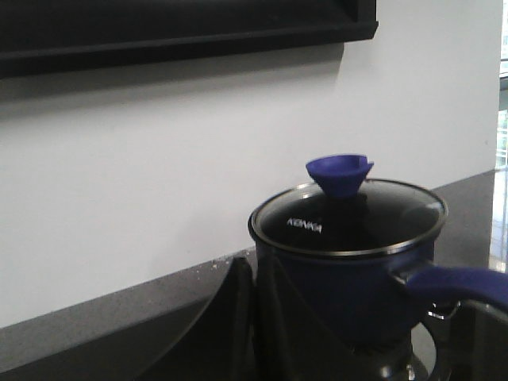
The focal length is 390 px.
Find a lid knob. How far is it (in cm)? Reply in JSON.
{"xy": [339, 175], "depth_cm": 32.0}
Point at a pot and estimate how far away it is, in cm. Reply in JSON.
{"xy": [352, 237], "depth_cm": 29.8}
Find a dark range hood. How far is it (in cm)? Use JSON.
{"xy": [46, 35], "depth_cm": 42.0}
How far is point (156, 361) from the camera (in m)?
0.065
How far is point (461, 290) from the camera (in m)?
0.243
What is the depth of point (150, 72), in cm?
50.8
